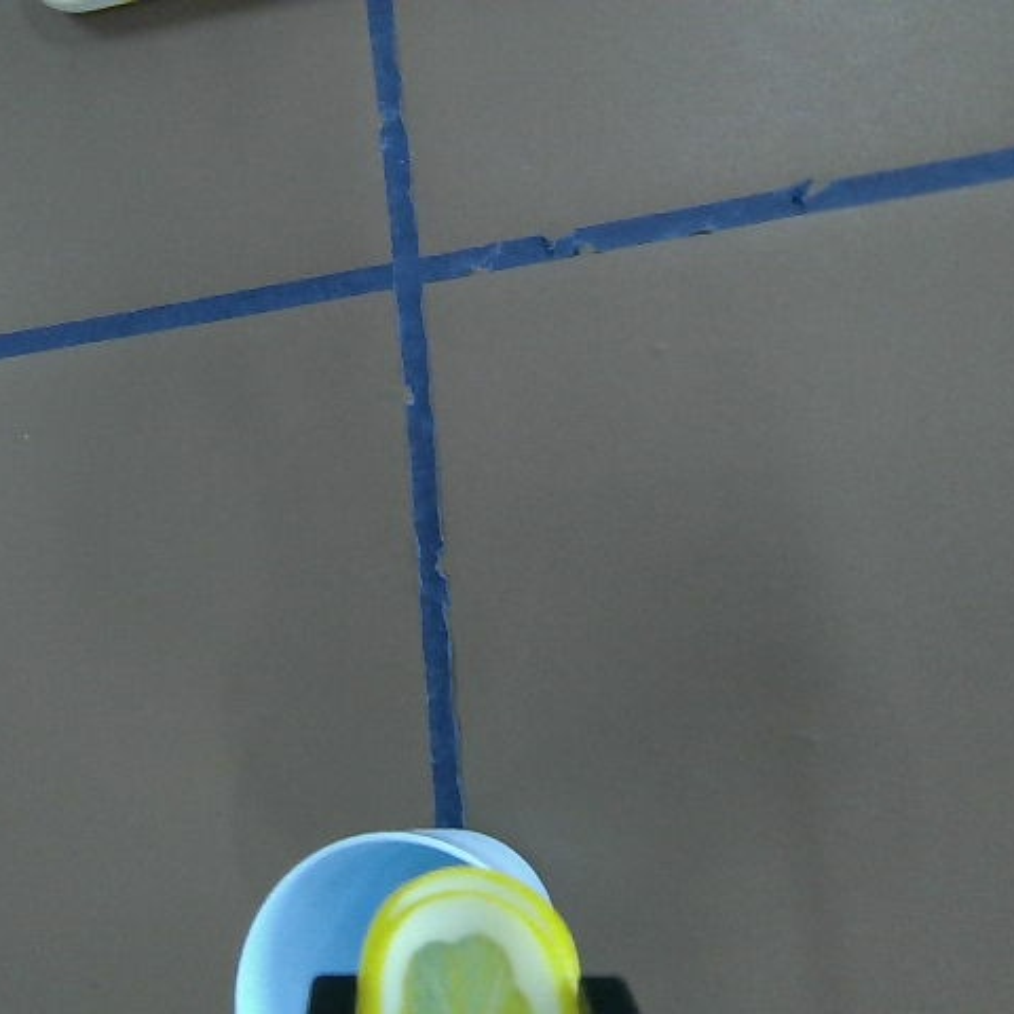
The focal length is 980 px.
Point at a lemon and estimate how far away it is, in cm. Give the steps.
Position in the image: (461, 941)
Edges: (366, 940), (571, 940)
Size in the image = 571 - 366 = 205 px
True size: about 3.3 cm
Distance from the camera = focal length * true size / size in the image = 980 * 3.3 / 205 = 15.8 cm
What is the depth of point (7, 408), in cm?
37.3
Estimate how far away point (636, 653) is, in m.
0.299
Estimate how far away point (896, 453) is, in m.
0.290
